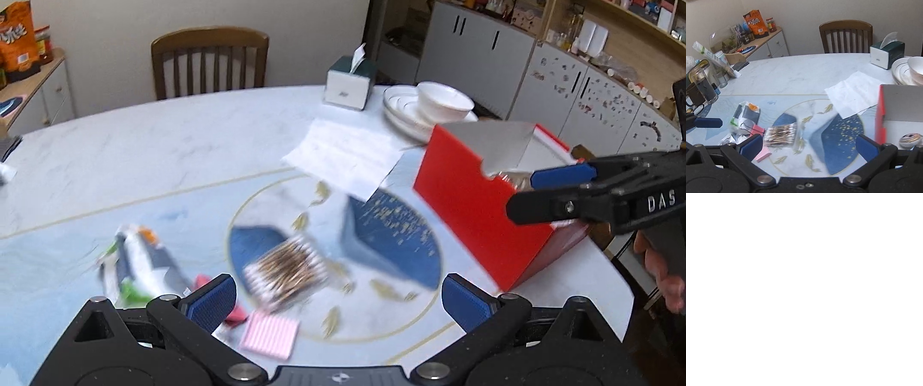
<question>How far is the red box at [881, 116] from where the picture was taken? Give it in centimeters.</question>
<answer>about 23.8cm</answer>
<question>Quick one: depth of the table at [781, 75]? Give it in centimeters.</question>
<answer>about 63.4cm</answer>
<question>Let me know the depth of the spot at pixel [910, 1]. Give it in centimeters.</question>
<answer>about 80.3cm</answer>
<question>Work out how far the cotton swab pack at [781, 133] is from the camera's viewpoint. Give it in centimeters.</question>
<answer>about 35.8cm</answer>
